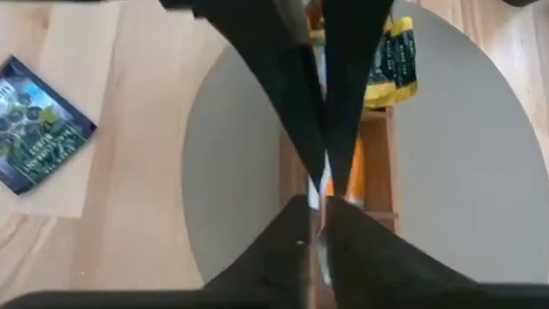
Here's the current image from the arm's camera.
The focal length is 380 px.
Comparing the point at [313, 81] with the point at [508, 141], the object at greater depth is the point at [508, 141].
The distance between the lens and the point at [40, 94] is 265 mm.
The z-distance from the camera to the point at [476, 5] is 428 mm.
The image puts the point at [116, 283] at a depth of 258 mm.
